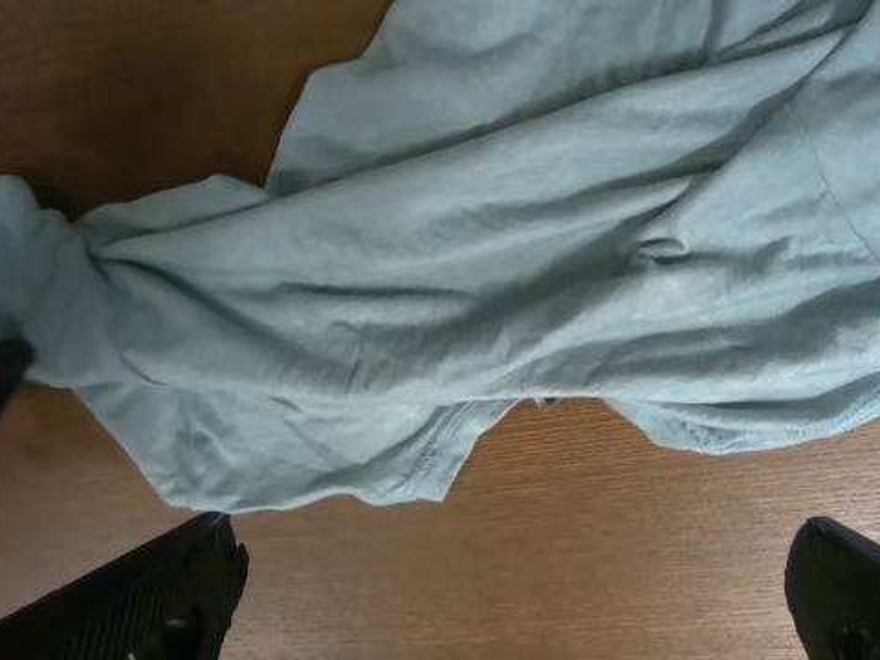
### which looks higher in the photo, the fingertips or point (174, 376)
Point (174, 376)

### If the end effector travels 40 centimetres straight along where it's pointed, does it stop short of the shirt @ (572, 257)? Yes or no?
No

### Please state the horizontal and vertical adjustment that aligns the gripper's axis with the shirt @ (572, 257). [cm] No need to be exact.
right 3, down 2

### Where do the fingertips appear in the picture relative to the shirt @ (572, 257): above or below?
Below

